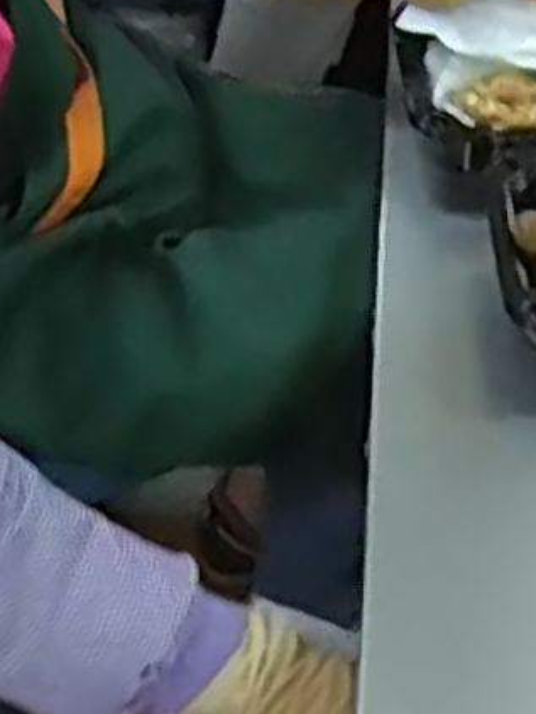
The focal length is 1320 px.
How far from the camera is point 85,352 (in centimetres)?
65.9

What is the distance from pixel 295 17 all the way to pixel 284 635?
0.62 m

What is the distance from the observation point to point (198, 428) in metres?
0.68

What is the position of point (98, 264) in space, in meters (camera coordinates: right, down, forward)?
(-0.087, -0.047, 0.679)

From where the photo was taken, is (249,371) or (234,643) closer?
(234,643)

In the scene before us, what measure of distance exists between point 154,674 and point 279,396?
206 millimetres

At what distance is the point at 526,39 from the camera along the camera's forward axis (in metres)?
0.68

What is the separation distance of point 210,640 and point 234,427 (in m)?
0.17

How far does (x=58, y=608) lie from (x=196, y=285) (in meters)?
0.21

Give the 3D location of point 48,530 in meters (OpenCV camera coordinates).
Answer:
(-0.088, 0.069, 0.524)

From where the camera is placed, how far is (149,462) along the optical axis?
69.7 cm

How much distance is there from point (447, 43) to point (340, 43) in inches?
16.27

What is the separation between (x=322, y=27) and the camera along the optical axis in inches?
41.95

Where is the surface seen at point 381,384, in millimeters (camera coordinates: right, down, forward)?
(54, 14, 628)

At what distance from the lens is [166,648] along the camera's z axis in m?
0.53

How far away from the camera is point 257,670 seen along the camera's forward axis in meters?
0.55

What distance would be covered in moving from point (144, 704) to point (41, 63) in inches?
10.82

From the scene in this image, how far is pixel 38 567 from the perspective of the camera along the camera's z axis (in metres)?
0.52

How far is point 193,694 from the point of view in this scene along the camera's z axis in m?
0.54
